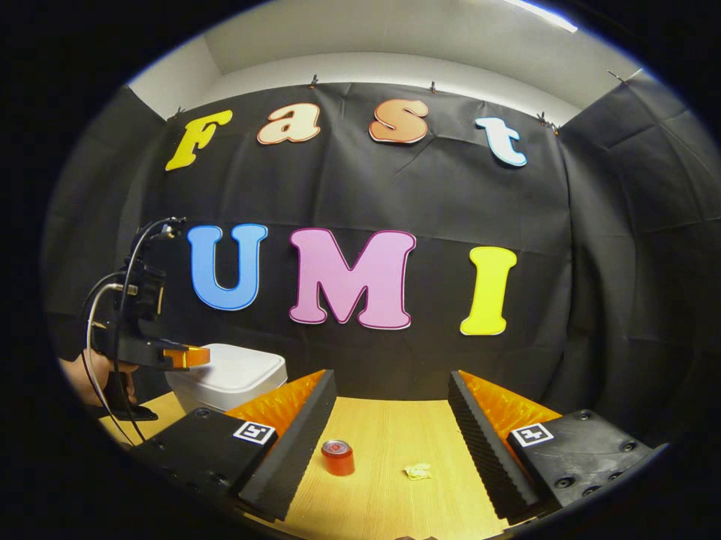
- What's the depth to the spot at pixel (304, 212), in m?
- The depth is 0.677 m.
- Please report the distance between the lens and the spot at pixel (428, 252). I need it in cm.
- 64.5 cm.
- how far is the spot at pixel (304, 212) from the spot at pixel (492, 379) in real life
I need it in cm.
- It's about 86.1 cm.
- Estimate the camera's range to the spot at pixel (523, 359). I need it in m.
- Approximately 0.625 m.
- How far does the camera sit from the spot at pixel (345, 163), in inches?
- Approximately 26.9 in.
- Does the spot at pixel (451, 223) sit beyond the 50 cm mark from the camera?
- yes
